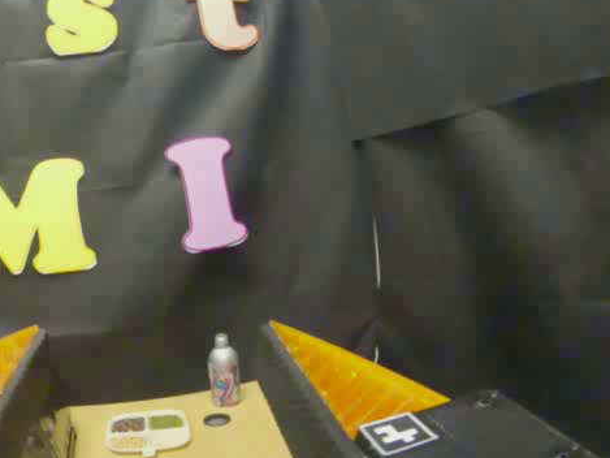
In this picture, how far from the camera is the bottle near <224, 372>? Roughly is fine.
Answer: 81 cm
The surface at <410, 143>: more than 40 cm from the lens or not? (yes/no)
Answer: yes
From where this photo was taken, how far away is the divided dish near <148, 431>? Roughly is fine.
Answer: 69 cm
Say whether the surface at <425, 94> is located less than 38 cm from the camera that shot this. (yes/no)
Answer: no
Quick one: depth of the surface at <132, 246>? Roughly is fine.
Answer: 85 cm
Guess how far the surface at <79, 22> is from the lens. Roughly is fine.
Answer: 76 cm
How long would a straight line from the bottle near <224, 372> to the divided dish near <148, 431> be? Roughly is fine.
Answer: 20 cm
